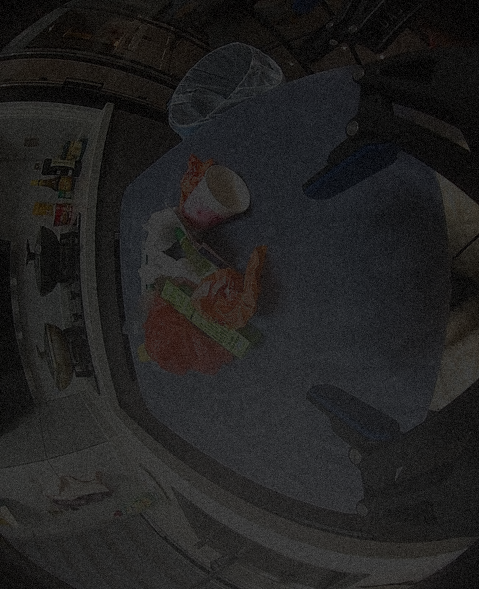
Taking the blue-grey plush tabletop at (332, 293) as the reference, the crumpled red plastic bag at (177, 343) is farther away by 0.040 m.
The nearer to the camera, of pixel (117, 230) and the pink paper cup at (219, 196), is the pink paper cup at (219, 196).
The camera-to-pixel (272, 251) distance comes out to 0.270 m.
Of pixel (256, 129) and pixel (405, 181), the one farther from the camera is pixel (256, 129).
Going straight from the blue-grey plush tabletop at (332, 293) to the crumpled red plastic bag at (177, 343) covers 0.191 m.
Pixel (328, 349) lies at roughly 0.237 m from the camera.
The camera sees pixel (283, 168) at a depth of 0.244 m.
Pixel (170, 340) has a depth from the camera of 0.261 m.
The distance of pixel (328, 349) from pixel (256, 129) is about 0.305 m.
